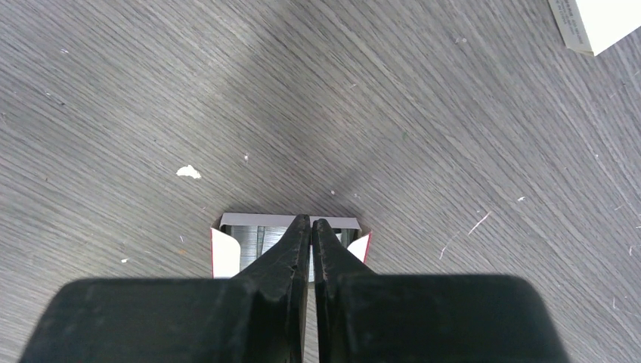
In this image, the depth of the surface at (17, 41) is roughly 117 mm.
The distance separating the surface at (17, 41) and the surface at (43, 199) is roughly 67 mm.
The surface at (406, 66) appears at a camera distance of 136 mm.
Measured from the camera, the surface at (410, 150) is 154 mm away.
The surface at (81, 136) lies at roughly 135 mm from the camera.
The real-world distance between the surface at (292, 187) and the surface at (72, 41) is approximately 102 mm.
